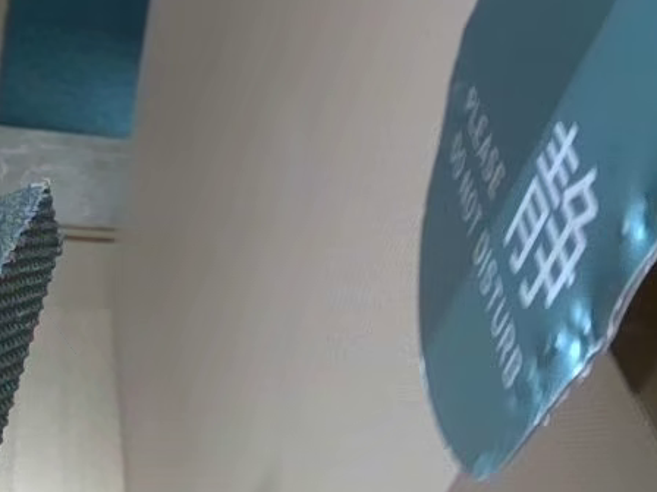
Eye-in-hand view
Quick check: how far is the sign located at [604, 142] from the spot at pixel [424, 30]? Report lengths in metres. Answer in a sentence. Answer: A string stretched from the sign located at [604, 142] to the spot at pixel [424, 30] would measure 0.226 meters.
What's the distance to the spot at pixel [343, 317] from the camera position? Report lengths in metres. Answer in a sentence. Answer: The spot at pixel [343, 317] appears at a camera distance of 0.418 meters.
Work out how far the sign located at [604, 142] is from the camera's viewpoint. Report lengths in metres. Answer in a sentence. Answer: The range from the camera to the sign located at [604, 142] is 0.131 meters.
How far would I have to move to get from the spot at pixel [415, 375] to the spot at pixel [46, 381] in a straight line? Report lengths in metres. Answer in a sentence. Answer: The Euclidean distance from the spot at pixel [415, 375] to the spot at pixel [46, 381] measures 0.901 meters.
